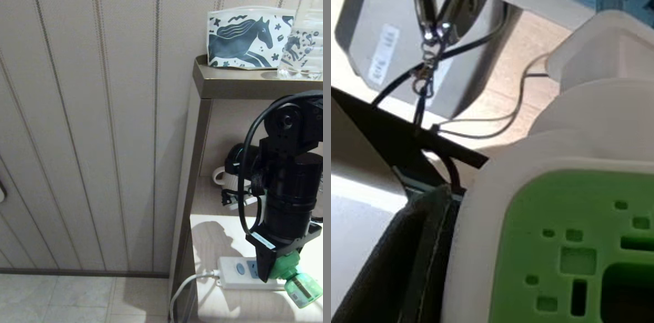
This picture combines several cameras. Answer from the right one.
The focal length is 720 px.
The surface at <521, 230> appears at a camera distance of 3.6 inches.
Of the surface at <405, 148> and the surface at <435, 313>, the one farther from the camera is the surface at <405, 148>.
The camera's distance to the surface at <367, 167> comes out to 14.1 inches.
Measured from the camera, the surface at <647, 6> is 5.6 inches away.
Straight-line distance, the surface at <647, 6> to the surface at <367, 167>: 9.3 inches.
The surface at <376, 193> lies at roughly 14.1 inches from the camera.
